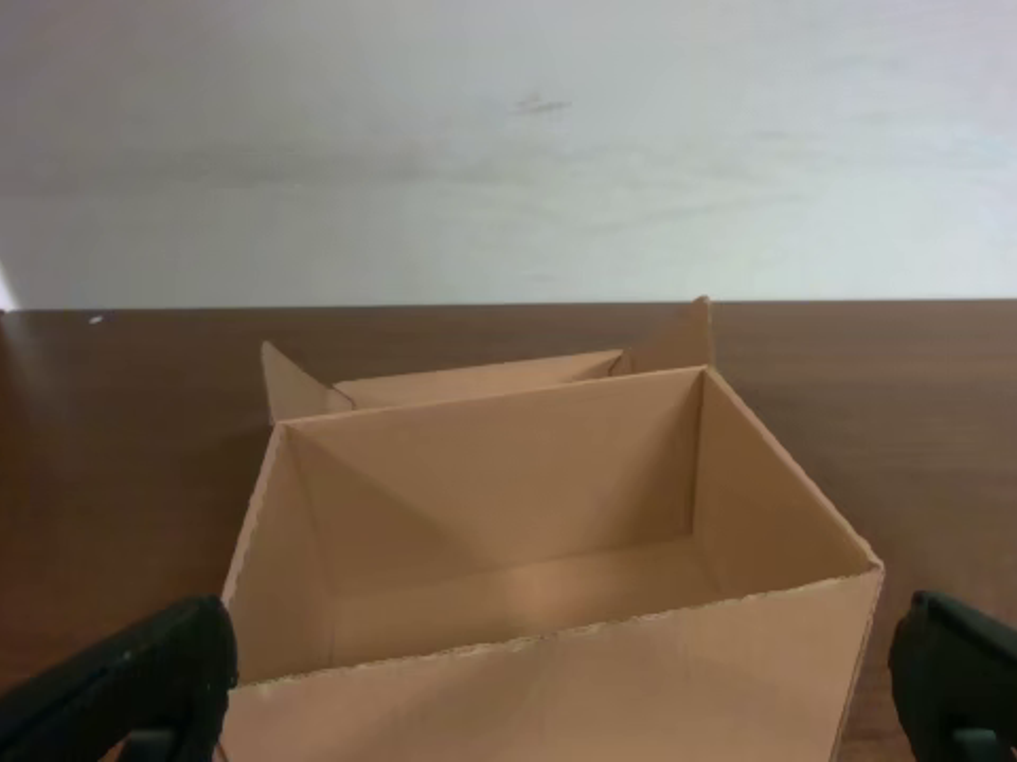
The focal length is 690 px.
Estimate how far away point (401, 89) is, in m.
0.56
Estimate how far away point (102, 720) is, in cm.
6.9
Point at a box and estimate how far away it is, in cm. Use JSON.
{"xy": [556, 574], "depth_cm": 33.9}
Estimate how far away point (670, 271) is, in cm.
62.5
